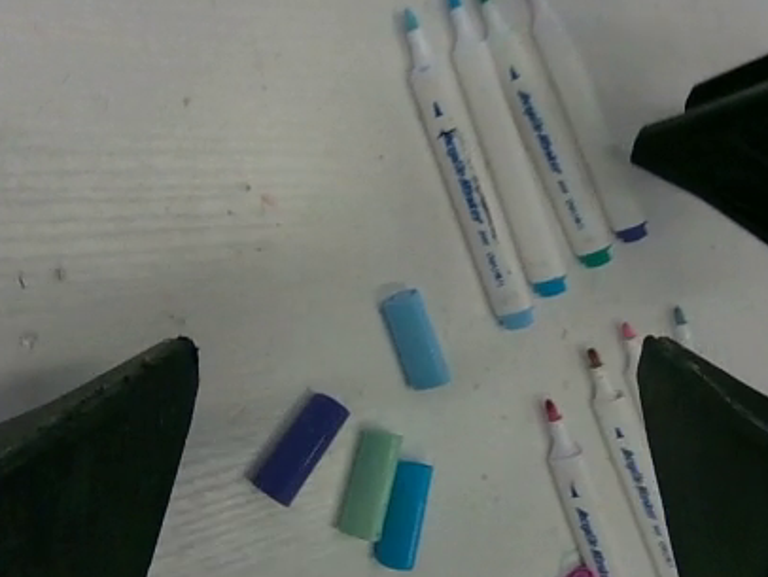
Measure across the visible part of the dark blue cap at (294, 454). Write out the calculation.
Actual span ≈ 3.0 cm
Opposite edges: (269, 494), (332, 397)
Apparent span = √((332 - 269)² + (494 - 397)²) = 116 px
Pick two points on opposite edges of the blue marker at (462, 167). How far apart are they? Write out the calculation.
Actual span ≈ 11.1 cm
Opposite edges: (406, 12), (520, 327)
Apparent span = √((520 - 406)² + (327 - 12)²) = 335 px
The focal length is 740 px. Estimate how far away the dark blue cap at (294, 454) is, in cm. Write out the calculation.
Depth = focal length × actual span / apparent span = 740 × 3.0 / 116 = 19.1 cm
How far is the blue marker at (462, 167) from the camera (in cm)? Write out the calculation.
Depth = focal length × actual span / apparent span = 740 × 11.1 / 335 = 24.5 cm
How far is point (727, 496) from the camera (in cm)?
10.4
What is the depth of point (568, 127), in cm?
28.4
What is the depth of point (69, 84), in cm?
18.0
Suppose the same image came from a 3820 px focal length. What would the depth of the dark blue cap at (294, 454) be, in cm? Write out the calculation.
Depth = focal length × actual span / apparent span = 3820 × 3.0 / 116 = 98.8 cm
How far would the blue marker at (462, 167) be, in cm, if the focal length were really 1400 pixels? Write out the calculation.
Depth = focal length × actual span / apparent span = 1400 × 11.1 / 335 = 46.4 cm
